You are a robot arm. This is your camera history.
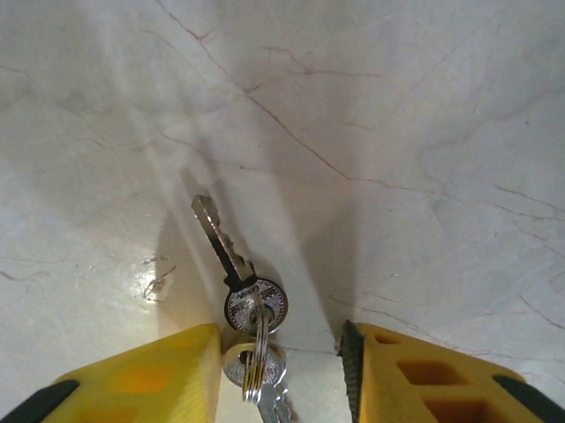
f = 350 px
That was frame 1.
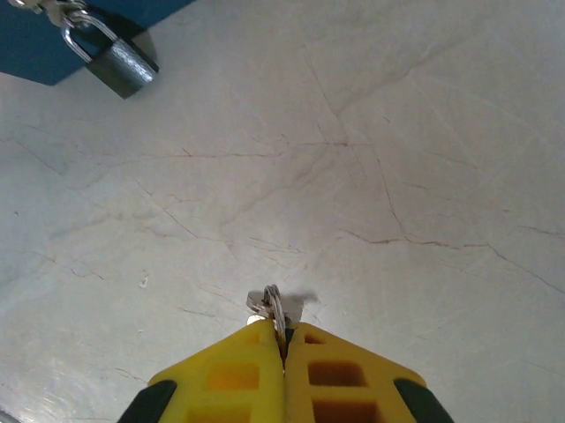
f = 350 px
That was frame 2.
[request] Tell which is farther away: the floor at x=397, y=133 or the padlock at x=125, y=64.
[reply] the padlock
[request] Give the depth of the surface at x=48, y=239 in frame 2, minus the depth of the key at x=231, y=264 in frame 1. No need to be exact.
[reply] 181 mm
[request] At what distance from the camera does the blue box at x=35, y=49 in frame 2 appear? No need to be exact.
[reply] about 207 mm
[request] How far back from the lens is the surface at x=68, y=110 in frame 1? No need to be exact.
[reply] about 77 mm
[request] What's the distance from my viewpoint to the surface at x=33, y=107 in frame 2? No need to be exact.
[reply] about 264 mm
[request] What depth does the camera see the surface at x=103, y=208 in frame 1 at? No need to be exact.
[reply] about 84 mm
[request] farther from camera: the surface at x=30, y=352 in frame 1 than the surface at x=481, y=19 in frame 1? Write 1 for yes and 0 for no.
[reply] 1
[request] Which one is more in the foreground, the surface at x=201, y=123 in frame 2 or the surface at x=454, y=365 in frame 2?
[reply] the surface at x=454, y=365 in frame 2
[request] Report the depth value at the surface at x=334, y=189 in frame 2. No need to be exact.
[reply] about 184 mm
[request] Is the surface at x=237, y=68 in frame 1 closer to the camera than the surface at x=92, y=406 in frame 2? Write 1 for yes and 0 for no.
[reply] 1
